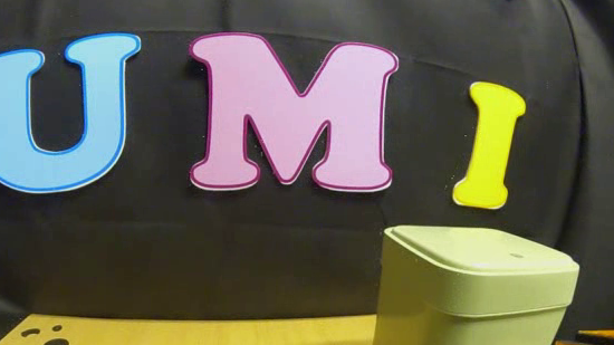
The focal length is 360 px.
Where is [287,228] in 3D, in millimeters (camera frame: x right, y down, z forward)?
(-35, 115, 642)

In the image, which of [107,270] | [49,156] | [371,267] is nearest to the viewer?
[49,156]

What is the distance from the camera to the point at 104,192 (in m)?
0.546

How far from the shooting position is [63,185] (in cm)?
51.3

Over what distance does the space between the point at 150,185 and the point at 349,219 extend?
1.202 feet

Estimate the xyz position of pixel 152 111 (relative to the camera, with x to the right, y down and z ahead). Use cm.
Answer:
(-24.6, -12.7, 55.2)

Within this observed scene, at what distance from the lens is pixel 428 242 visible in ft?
1.129

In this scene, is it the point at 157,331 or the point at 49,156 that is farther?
the point at 157,331

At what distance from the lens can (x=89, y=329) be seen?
1.873 ft

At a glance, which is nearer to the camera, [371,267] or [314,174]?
[314,174]

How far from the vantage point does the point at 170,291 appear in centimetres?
61.5

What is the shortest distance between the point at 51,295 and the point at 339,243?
0.606 metres

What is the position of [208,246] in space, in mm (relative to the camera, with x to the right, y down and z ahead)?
(-178, 149, 613)

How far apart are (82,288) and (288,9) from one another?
0.722 metres

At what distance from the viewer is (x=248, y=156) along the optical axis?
59.9 cm

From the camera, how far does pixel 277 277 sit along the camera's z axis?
65.7cm

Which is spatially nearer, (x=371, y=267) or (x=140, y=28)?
(x=140, y=28)

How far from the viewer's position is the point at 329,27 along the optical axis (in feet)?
1.971

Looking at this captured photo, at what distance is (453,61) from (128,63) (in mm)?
570

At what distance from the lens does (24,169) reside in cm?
48.7

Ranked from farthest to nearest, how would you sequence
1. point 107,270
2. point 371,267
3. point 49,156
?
point 371,267
point 107,270
point 49,156

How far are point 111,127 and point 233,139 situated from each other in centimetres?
20.7

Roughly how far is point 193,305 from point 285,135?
41.0 cm
